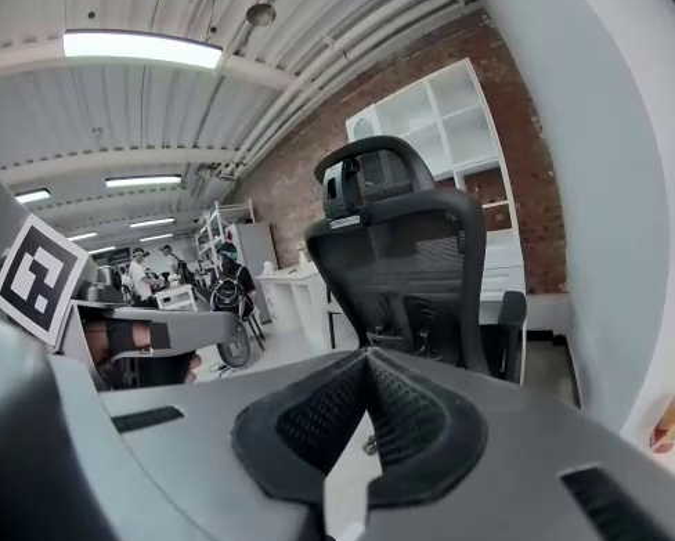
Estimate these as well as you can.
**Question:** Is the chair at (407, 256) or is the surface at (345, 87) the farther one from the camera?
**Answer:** The surface at (345, 87)

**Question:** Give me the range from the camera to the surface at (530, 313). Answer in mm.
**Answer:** 1107 mm

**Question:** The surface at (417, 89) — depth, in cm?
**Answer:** 101.9 cm

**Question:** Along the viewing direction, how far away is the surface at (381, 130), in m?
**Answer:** 1.256 m

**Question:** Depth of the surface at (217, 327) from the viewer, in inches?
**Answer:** 6.3 in

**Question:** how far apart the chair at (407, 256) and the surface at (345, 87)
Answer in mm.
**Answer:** 2221 mm

